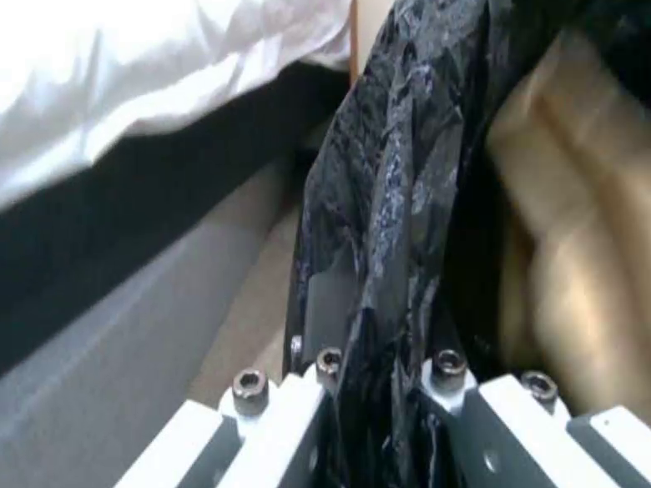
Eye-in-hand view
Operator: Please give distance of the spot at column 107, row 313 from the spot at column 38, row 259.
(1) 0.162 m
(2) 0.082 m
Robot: (2)
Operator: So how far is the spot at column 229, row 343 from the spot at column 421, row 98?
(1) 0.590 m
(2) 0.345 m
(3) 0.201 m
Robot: (1)
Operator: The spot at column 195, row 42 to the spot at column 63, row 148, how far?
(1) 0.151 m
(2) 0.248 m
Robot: (1)
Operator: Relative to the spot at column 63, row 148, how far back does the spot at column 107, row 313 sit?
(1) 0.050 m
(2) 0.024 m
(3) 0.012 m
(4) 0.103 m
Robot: (4)
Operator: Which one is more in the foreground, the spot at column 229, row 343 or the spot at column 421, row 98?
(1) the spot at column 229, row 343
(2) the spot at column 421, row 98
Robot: (2)
